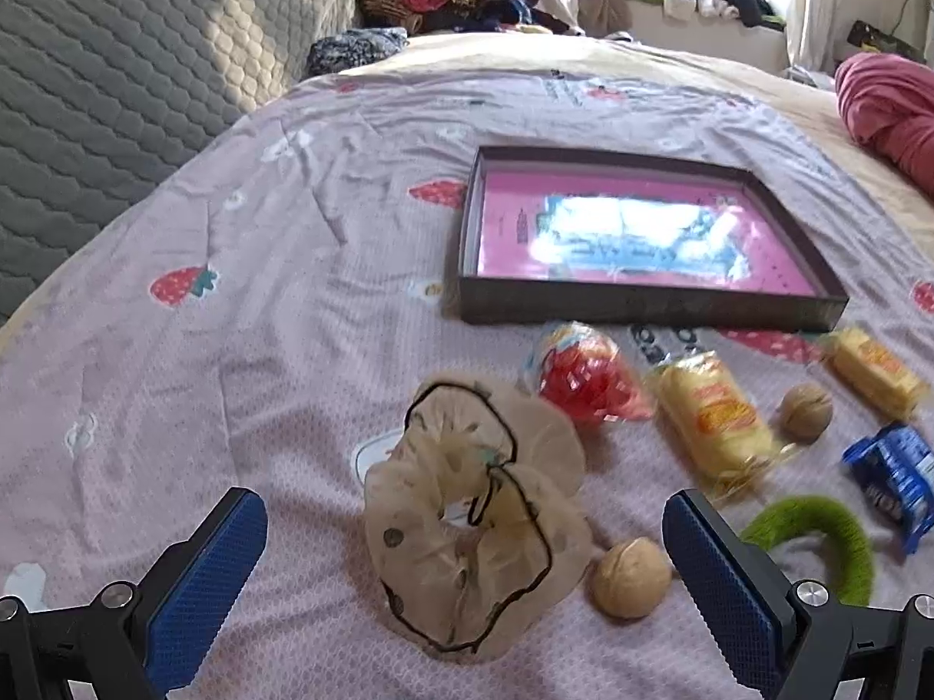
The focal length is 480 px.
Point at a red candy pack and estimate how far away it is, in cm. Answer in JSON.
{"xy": [576, 367], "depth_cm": 21.1}
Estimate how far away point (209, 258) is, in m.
0.366
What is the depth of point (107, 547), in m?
0.181
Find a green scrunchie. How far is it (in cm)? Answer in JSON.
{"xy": [793, 516], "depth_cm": 17.0}
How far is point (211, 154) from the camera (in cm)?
52.9
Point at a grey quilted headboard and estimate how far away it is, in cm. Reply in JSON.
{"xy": [175, 41], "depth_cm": 56.1}
